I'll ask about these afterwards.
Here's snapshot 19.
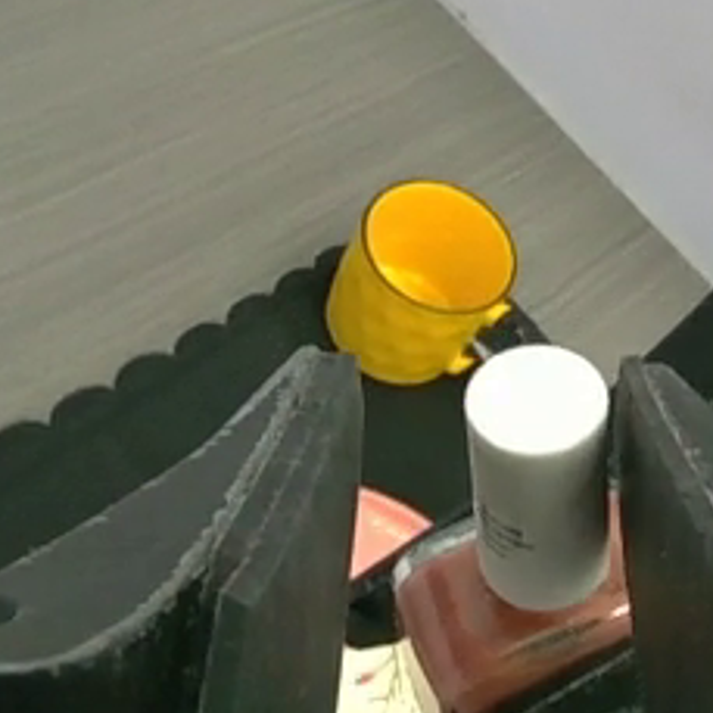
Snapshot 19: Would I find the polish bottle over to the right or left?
Right.
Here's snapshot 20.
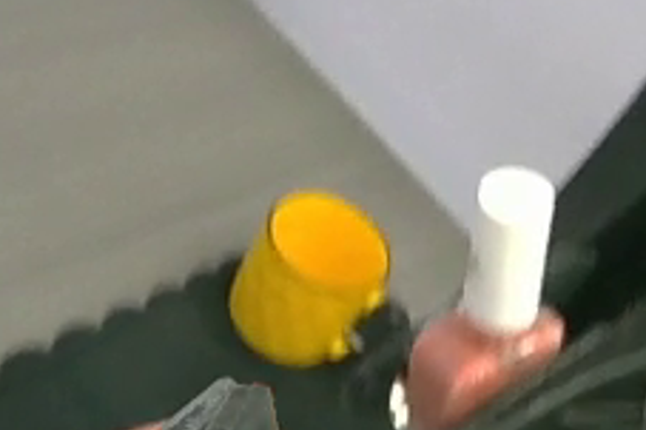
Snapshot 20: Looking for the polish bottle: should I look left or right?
Right.
